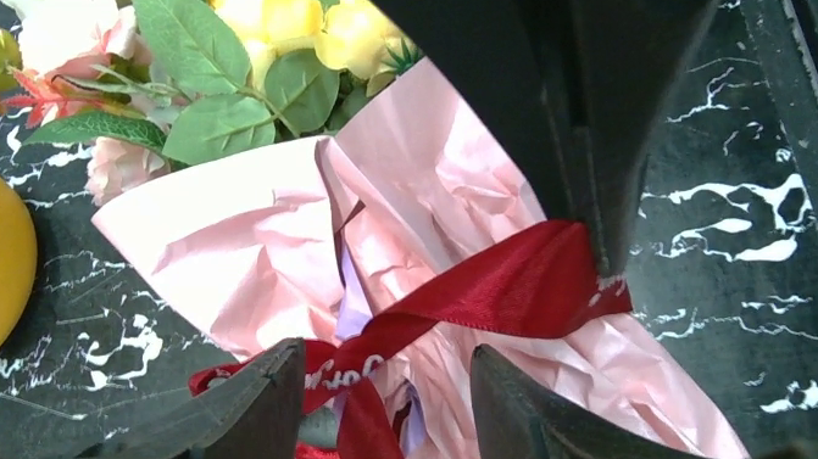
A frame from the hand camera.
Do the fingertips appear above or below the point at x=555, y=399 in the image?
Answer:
above
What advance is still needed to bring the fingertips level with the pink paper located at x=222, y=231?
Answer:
around 59 mm
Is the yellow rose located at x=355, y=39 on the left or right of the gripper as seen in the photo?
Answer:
left
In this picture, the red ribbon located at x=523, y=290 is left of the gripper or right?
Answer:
right
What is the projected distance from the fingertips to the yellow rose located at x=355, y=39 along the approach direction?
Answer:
around 123 mm
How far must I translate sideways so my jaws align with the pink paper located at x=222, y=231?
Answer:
61 mm left
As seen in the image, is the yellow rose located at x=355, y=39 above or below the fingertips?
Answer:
above
